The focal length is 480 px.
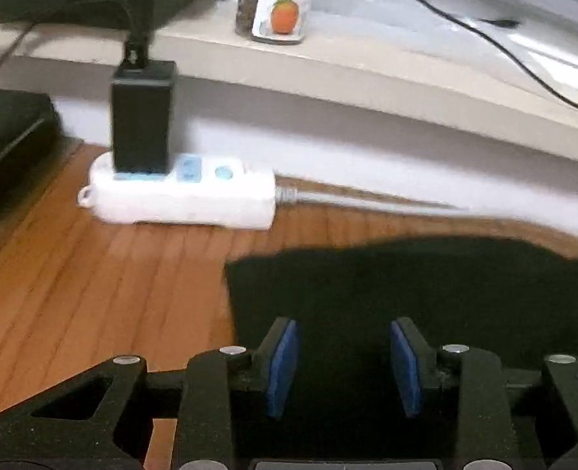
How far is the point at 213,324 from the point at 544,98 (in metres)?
0.314

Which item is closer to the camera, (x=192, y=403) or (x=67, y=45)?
(x=192, y=403)

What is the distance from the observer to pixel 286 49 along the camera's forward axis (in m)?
0.307

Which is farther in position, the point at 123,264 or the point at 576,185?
the point at 576,185

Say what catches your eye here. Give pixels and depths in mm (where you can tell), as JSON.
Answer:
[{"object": "white power strip", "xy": [181, 194], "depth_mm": 312}, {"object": "wooden floor", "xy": [62, 287], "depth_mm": 261}, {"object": "low beige shelf", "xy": [399, 72], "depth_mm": 314}, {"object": "black adapter", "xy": [141, 115], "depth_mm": 285}, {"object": "black garment", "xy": [497, 306]}]

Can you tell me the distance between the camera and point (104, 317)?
0.251m

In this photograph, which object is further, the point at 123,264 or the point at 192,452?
the point at 123,264

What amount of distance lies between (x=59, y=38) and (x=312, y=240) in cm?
22.9

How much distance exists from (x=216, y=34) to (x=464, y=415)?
30.1cm

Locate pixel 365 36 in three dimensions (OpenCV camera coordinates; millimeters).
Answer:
(58, -157, 362)

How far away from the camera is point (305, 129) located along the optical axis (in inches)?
14.88

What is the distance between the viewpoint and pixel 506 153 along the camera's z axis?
1.246ft

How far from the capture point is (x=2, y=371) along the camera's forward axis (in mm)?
208

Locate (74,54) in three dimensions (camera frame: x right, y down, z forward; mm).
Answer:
(-153, -122, 303)

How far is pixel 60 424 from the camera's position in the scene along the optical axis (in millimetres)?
72

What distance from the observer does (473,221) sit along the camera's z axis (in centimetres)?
39.2

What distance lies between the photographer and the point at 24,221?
0.973ft

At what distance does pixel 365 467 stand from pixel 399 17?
0.383m
